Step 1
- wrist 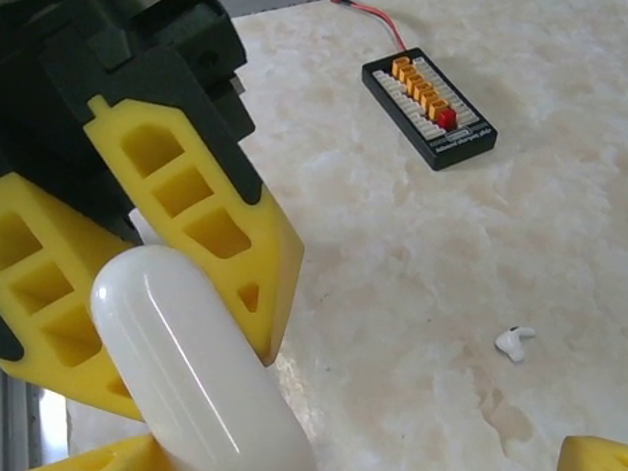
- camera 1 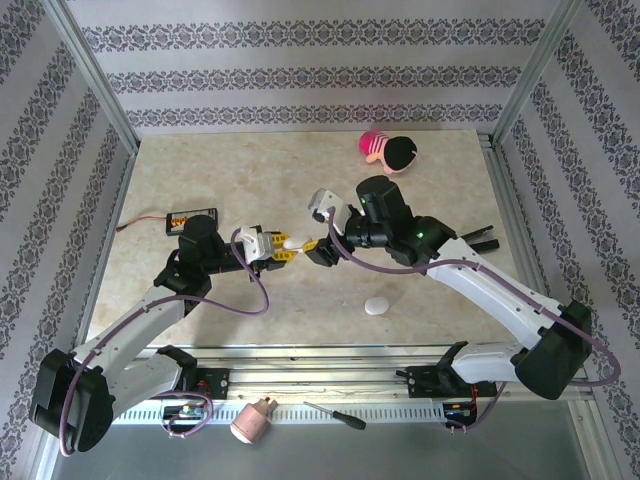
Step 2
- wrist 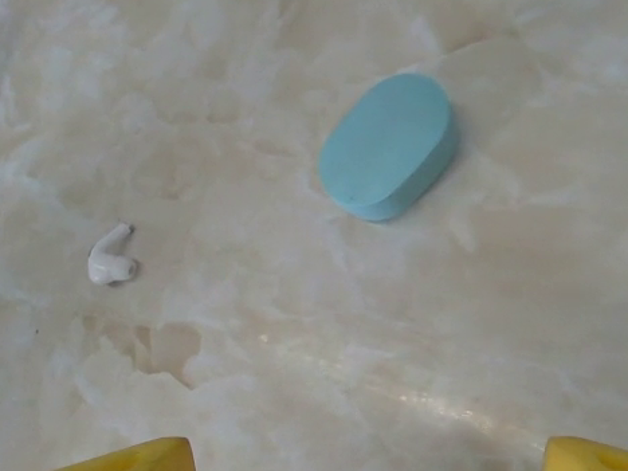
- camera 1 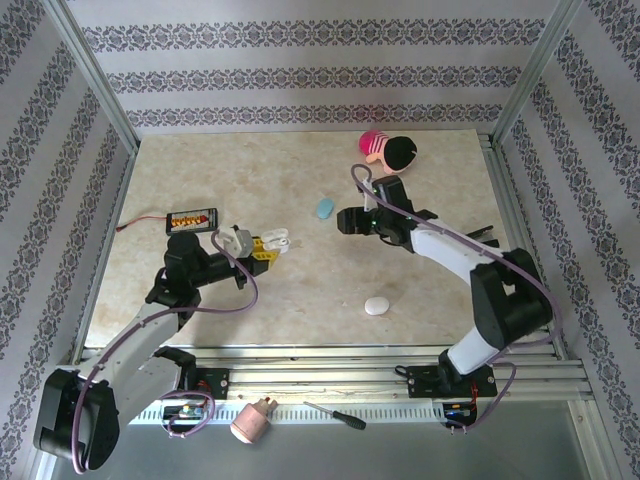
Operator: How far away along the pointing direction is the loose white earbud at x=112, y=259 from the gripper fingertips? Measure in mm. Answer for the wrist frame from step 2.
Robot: That'd be 164 millimeters.
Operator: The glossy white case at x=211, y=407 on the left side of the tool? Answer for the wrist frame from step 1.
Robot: yes
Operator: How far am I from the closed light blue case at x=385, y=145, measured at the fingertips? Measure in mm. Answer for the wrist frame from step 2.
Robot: roughly 133 millimeters
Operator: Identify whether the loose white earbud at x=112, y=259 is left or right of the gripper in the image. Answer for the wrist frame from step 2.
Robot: The loose white earbud at x=112, y=259? left.
